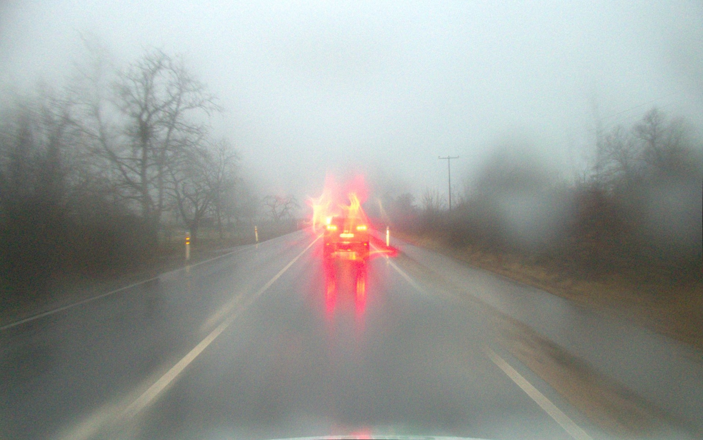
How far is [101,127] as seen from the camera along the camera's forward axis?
24.5 metres

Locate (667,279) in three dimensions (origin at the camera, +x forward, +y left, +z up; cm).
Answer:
(1140, -598, -115)

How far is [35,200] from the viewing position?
16.7 meters

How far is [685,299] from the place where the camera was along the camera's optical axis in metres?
10.9

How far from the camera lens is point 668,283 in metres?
11.2

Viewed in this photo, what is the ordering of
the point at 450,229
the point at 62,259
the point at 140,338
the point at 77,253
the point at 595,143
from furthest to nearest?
the point at 450,229 → the point at 77,253 → the point at 62,259 → the point at 595,143 → the point at 140,338

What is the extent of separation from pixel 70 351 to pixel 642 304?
1578 centimetres

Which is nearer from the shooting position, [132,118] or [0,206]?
[0,206]

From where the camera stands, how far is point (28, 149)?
17.3m

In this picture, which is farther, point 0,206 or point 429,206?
point 429,206

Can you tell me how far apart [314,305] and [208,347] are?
310 centimetres

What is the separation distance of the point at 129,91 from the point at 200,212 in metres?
29.3

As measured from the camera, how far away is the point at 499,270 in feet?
65.5

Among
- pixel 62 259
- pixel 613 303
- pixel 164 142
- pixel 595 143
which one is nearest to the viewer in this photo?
pixel 613 303

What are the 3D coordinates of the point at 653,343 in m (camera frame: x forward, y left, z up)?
(8.32, -4.17, -1.69)

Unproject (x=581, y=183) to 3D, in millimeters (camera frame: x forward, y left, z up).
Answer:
(16721, -6346, 893)

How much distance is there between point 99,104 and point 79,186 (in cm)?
924

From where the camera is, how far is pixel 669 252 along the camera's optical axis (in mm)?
13742

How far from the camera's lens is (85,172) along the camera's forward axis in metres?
19.1

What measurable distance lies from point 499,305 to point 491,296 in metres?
2.05

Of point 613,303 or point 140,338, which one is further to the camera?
point 613,303

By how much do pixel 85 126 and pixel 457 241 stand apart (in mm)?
19944

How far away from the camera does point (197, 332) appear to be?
753 cm
